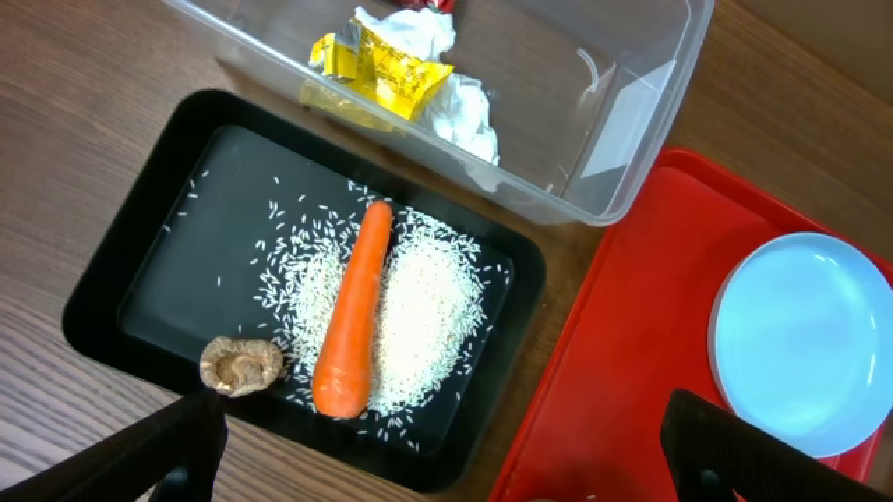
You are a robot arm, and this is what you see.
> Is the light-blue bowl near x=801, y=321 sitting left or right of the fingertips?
Right
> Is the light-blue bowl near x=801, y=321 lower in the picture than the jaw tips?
No
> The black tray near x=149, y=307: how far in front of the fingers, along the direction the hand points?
7.6 in
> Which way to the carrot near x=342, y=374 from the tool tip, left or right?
Left
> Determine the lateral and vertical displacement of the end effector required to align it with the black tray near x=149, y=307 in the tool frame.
Left by 8.1 in / down by 3.9 in
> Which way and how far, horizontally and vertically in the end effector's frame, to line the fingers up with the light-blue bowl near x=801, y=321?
Right by 12.3 in / down by 6.2 in
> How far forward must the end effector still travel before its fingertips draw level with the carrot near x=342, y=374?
6.2 in
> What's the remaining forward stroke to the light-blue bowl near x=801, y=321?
10.2 in
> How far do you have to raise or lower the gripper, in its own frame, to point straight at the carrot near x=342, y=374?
Down by 5.0 in
